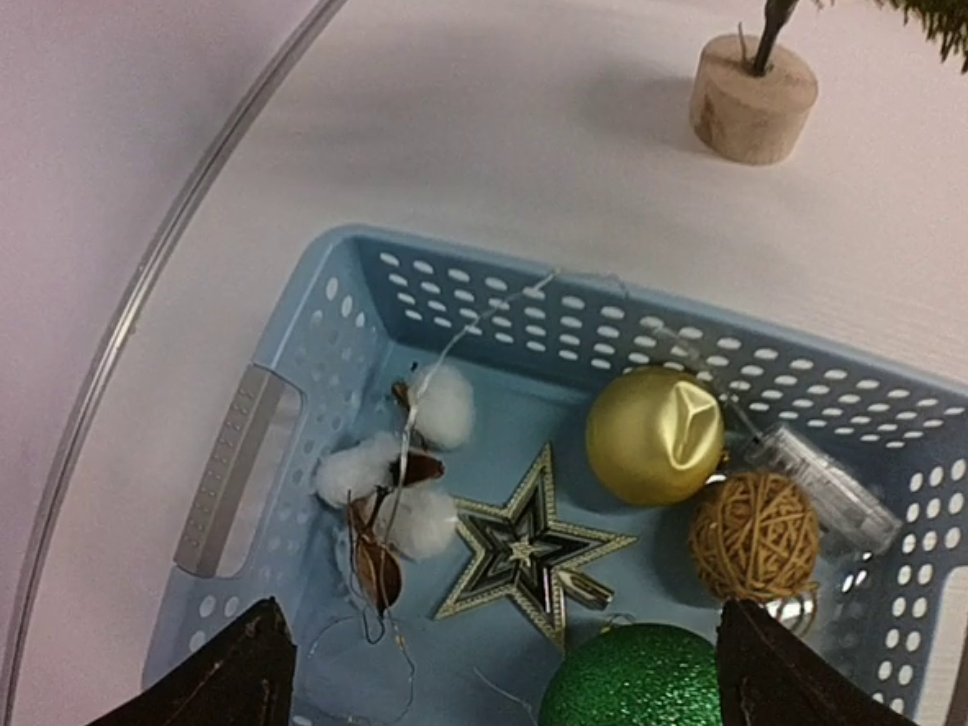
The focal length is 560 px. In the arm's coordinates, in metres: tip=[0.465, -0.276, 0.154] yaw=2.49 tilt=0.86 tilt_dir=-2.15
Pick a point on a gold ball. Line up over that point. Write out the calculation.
Gold ball: at (654, 436)
Going straight down, the gripper lands at: (539, 606)
Offset right in the image ≈ 0.045 m
Offset up in the image ≈ 0.062 m
Image right, in the arm's axes = (cos(yaw), sin(yaw)) = (cos(2.49), sin(2.49)) = (-0.795, 0.606)
Image up, in the arm's axes = (-sin(yaw), cos(yaw)) = (-0.606, -0.795)
Move = offset right · image right + offset up · image up = 0.045 · (-0.795, 0.606) + 0.062 · (-0.606, -0.795) = (-0.073, -0.022) m
New position = tip + move = (0.465, -0.276) + (-0.073, -0.022) = (0.392, -0.298) m
Length of the move = √((-0.073)² + (-0.022)²) = 0.076 m
Lined up to begin with (within 0.02 m)? 0.076 ≥ 0.02, so no
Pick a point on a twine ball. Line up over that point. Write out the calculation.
Twine ball: at (754, 536)
Going straight down, the gripper lands at: (539, 606)
Offset right in the image ≈ 0.082 m
Offset up in the image ≈ 0.022 m
Image right, in the arm's axes = (cos(yaw), sin(yaw)) = (cos(2.49), sin(2.49)) = (-0.795, 0.606)
Image up, in the arm's axes = (-sin(yaw), cos(yaw)) = (-0.606, -0.795)
Move = offset right · image right + offset up · image up = 0.082 · (-0.795, 0.606) + 0.022 · (-0.606, -0.795) = (-0.079, 0.032) m
New position = tip + move = (0.465, -0.276) + (-0.079, 0.032) = (0.386, -0.244) m
Length of the move = √((-0.079)² + 0.032²) = 0.085 m
Lined up to begin with (within 0.02 m)? 0.085 ≥ 0.02, so no
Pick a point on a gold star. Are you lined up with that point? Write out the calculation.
Gold star: at (528, 548)
Going straight down, the gripper lands at: (539, 606)
Offset right in the image ≈ -0.005 m
Offset up in the image ≈ 0.026 m
Image right, in the arm's axes = (cos(yaw), sin(yaw)) = (cos(2.49), sin(2.49)) = (-0.795, 0.606)
Image up, in the arm's axes = (-sin(yaw), cos(yaw)) = (-0.606, -0.795)
Move = offset right · image right + offset up · image up = -0.005 · (-0.795, 0.606) + 0.026 · (-0.606, -0.795) = (-0.012, -0.024) m
New position = tip + move = (0.465, -0.276) + (-0.012, -0.024) = (0.453, -0.300) m
Length of the move = √((-0.012)² + (-0.024)²) = 0.027 m
Lined up (within 0.02 m)? 0.027 ≥ 0.02, so no
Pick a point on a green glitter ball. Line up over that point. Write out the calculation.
Green glitter ball: at (636, 690)
Going straight down, the gripper lands at: (539, 606)
Offset right in the image ≈ 0.034 m
Offset up in the image ≈ -0.028 m
Image right, in the arm's axes = (cos(yaw), sin(yaw)) = (cos(2.49), sin(2.49)) = (-0.795, 0.606)
Image up, in the arm's axes = (-sin(yaw), cos(yaw)) = (-0.606, -0.795)
Move = offset right · image right + offset up · image up = 0.034 · (-0.795, 0.606) + (-0.028) · (-0.606, -0.795) = (-0.010, 0.043) m
New position = tip + move = (0.465, -0.276) + (-0.010, 0.043) = (0.455, -0.233) m
Length of the move = √((-0.010)² + 0.043²) = 0.044 m
Lined up to begin with (within 0.02 m)? 0.044 ≥ 0.02, so no
